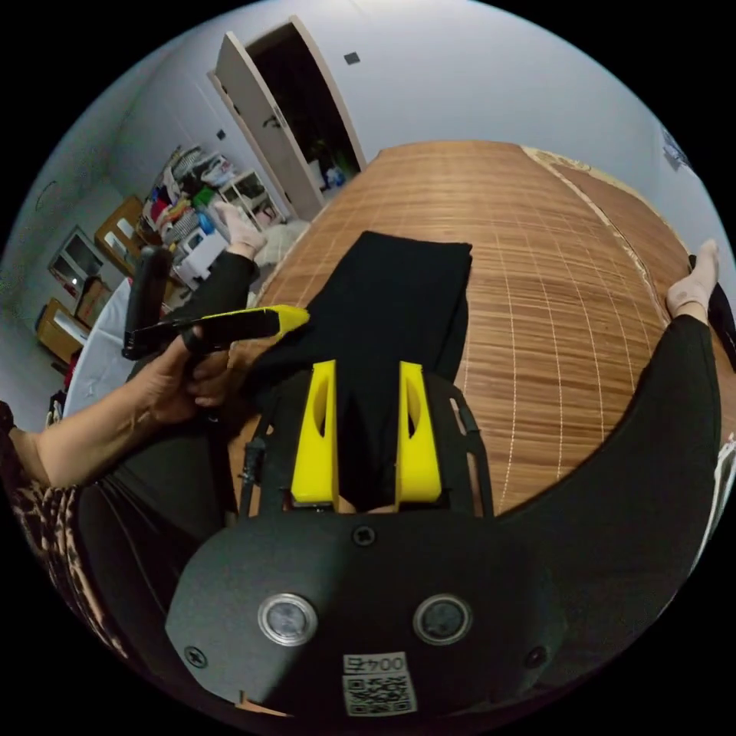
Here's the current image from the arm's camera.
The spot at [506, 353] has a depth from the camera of 21 centimeters.
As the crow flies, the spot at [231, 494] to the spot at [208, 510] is 5 centimeters.
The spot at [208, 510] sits 18 centimeters from the camera.
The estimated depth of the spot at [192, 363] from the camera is 17 centimeters.
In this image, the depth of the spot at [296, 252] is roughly 42 centimeters.
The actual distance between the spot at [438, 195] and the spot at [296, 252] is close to 37 centimeters.
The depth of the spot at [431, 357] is 22 centimeters.
